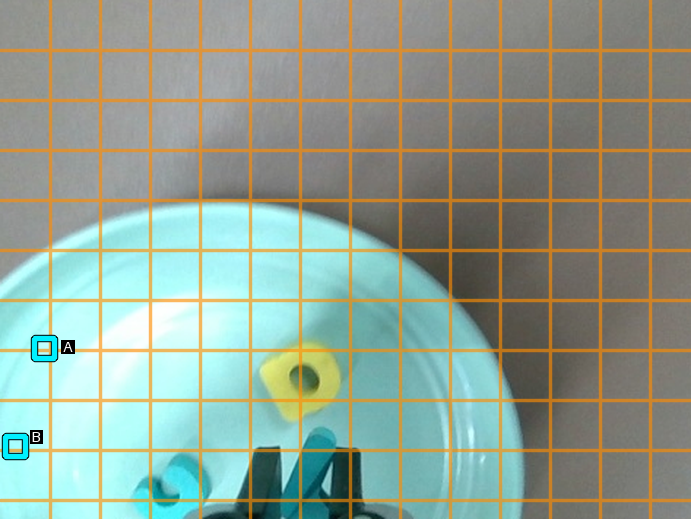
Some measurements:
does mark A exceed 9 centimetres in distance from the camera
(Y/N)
Y
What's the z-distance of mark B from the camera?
I'd say 19.2 centimetres.
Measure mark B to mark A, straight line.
Just about 3.7 centimetres.
